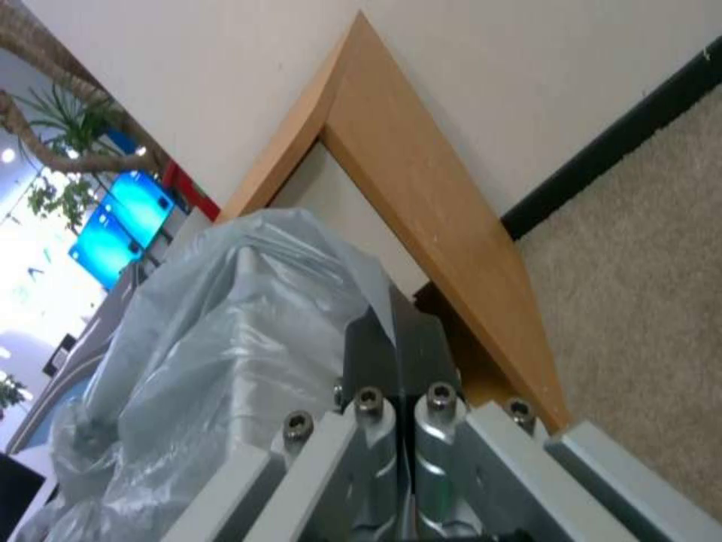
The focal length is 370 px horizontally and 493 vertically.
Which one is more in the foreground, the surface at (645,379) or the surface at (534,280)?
the surface at (645,379)
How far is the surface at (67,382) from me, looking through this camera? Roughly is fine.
156 inches
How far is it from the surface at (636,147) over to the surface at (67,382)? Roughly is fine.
200 inches
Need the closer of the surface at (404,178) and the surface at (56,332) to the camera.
the surface at (404,178)
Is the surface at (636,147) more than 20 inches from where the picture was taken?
yes
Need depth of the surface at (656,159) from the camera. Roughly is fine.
23 inches
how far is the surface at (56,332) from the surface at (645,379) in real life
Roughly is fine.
229 inches
